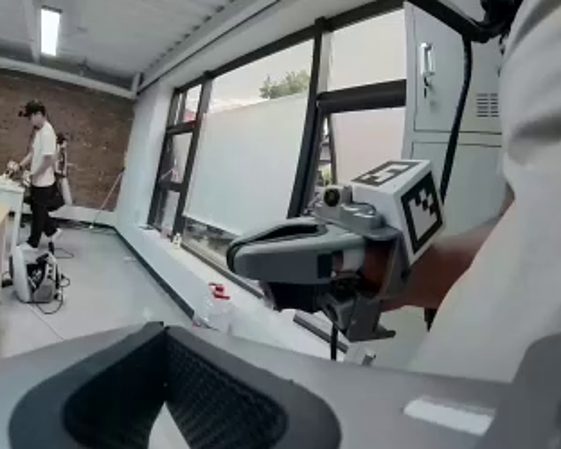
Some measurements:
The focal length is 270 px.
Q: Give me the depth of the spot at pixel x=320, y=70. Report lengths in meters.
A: 1.97 metres
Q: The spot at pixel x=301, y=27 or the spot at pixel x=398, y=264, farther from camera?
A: the spot at pixel x=301, y=27
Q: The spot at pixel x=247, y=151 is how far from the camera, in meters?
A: 2.58 metres
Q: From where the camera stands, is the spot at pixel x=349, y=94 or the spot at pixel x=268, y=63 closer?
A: the spot at pixel x=349, y=94
